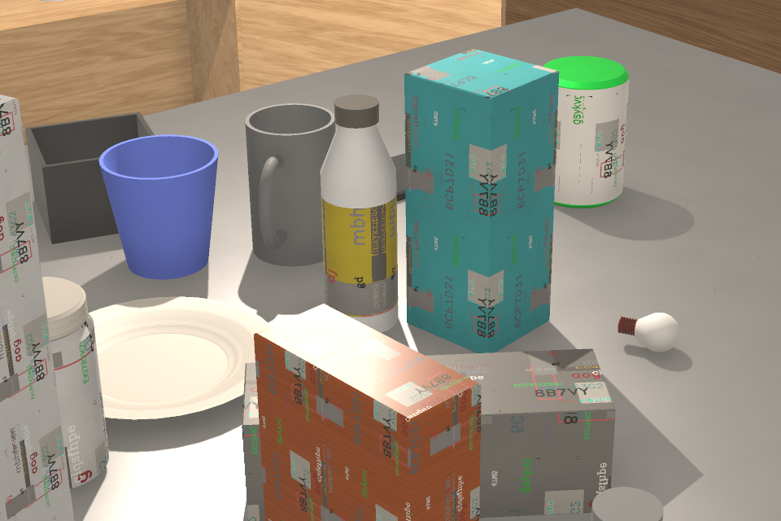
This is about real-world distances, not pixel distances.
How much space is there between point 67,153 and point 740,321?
22.50 inches

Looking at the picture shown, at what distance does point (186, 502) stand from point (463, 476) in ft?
0.899

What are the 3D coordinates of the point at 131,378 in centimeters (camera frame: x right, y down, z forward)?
(-17.2, 7.8, 97.6)

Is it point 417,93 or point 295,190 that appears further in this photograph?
point 295,190

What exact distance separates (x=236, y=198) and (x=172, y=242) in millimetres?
161

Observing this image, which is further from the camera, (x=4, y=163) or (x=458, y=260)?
(x=458, y=260)

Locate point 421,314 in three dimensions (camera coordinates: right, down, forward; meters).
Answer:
(0.021, 0.038, 1.033)

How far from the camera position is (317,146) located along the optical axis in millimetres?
1096

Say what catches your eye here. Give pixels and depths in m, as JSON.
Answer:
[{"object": "cup", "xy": [163, 206], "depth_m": 1.078}, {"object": "box", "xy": [480, 197], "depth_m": 0.955}]

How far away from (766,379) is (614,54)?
67.6cm

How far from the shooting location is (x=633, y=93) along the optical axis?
4.822 ft

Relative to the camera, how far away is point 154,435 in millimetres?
921

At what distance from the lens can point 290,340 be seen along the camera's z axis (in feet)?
2.149

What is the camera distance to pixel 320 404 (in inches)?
25.18

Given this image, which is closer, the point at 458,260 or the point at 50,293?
the point at 50,293

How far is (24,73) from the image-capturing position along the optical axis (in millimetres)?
2045

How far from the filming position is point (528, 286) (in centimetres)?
101.3

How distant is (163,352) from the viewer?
1.006 metres
